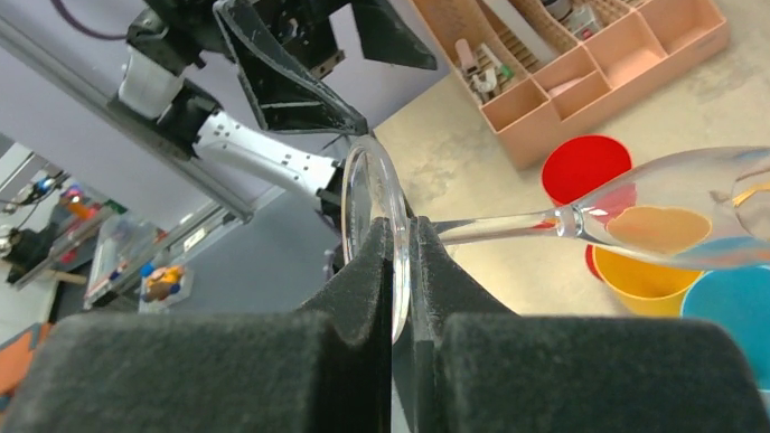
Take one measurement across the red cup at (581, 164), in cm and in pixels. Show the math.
Real size ~ 8.1 cm
Opposite edges: (542, 187), (619, 143)
Apparent size = sqrt((619 - 542)**2 + (187 - 143)**2) = 89 px
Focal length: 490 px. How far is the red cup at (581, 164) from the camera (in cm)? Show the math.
Depth = focal length * real size / apparent size = 490 * 8.1 / 89 = 44.6 cm
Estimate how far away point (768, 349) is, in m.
0.351
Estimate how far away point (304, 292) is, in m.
0.771
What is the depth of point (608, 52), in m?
0.674
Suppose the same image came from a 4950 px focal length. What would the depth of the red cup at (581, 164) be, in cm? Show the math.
Depth = focal length * real size / apparent size = 4950 * 8.1 / 89 = 450.5 cm
